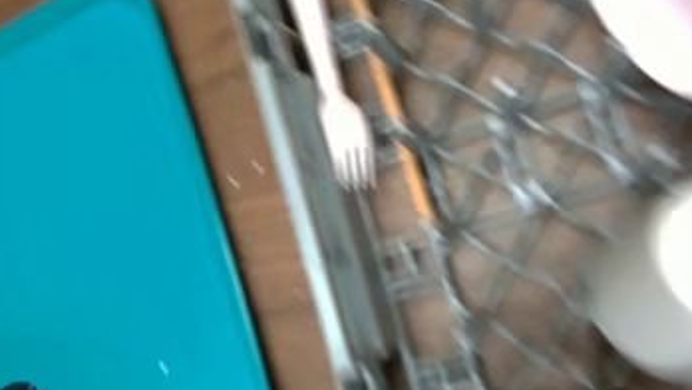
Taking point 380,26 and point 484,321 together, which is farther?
point 380,26

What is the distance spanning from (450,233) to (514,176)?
49 mm

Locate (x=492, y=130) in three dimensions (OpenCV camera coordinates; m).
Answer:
(0.085, -0.038, 0.380)

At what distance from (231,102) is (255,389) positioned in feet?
0.633

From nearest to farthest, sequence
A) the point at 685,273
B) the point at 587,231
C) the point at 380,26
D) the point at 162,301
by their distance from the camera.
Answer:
the point at 685,273 → the point at 587,231 → the point at 380,26 → the point at 162,301

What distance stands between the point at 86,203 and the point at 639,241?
0.373 metres

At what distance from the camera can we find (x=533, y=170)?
1.226 ft

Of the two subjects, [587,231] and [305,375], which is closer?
[587,231]

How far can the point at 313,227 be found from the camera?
0.314 m

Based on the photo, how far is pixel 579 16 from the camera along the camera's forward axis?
1.218 ft

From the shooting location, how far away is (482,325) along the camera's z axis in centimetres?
37.8

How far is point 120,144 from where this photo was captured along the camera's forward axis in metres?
0.465

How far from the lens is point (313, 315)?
41.7cm

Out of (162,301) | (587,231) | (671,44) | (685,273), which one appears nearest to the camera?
(685,273)

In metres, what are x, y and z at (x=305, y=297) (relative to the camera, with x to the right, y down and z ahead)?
(-0.027, 0.066, 0.419)

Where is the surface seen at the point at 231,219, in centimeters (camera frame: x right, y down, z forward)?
(-7.8, 1.7, 43.8)

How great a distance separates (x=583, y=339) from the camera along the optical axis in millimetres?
362

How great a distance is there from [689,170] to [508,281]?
0.113 meters

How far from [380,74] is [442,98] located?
40mm

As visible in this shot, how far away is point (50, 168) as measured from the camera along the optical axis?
1.584 ft

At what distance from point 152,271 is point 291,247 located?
10.6 cm

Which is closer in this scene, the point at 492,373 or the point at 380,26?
the point at 492,373

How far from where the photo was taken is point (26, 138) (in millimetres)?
491
